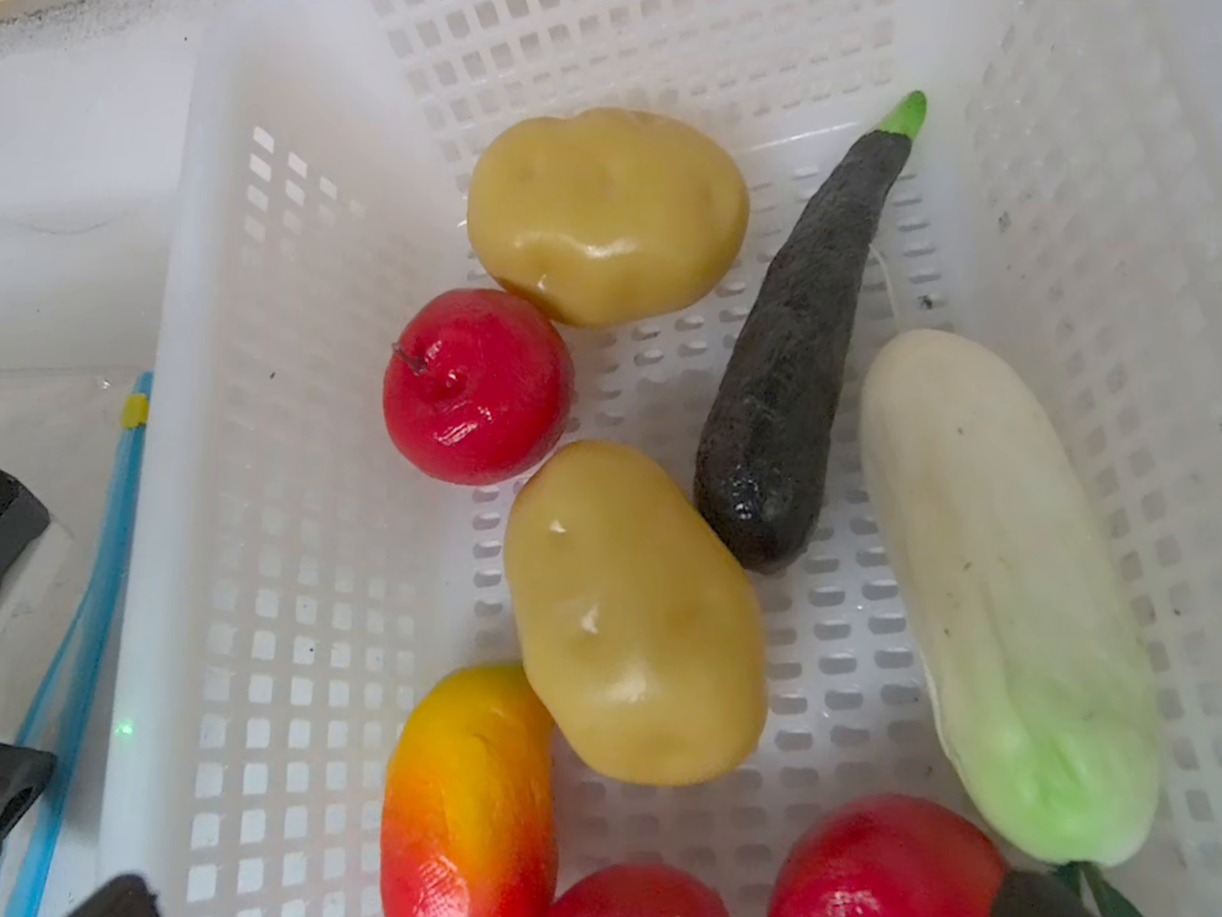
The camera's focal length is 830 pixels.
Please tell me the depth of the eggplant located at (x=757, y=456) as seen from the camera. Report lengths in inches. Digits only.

9.3

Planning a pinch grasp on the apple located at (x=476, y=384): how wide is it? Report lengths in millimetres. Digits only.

57

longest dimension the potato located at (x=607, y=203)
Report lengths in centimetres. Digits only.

9.1

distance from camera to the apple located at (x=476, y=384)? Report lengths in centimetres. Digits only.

25.3

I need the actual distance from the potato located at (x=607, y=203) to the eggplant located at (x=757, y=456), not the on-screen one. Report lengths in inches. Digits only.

3.5

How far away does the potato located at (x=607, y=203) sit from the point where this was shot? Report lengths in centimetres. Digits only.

26.1

